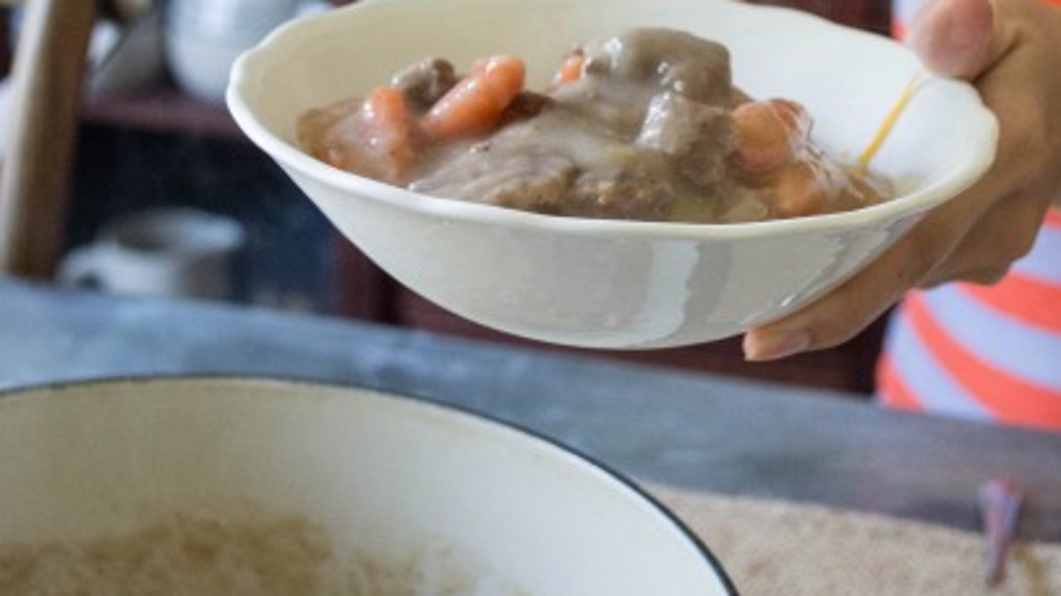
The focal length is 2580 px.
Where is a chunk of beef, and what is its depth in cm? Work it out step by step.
Location: (505, 179)
Opposite edges: (411, 184), (573, 179)
Apparent span = √((573 − 411)² + (184 − 179)²) = 162 px
Physical span ≈ 3.7 cm
Distance = focal length × physical span / apparent span = 2580 × 3.7 / 162 = 58.9 cm
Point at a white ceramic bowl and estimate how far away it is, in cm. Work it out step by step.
Location: (610, 254)
Opposite edges: (244, 129), (965, 186)
Apparent span = √((965 − 244)² + (186 − 129)²) = 723 px
Physical span ≈ 16.4 cm
Distance = focal length × physical span / apparent span = 2580 × 16.4 / 723 = 58.5 cm
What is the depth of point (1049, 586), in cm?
70.3
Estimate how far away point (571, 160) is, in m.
0.590
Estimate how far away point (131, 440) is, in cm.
65.9
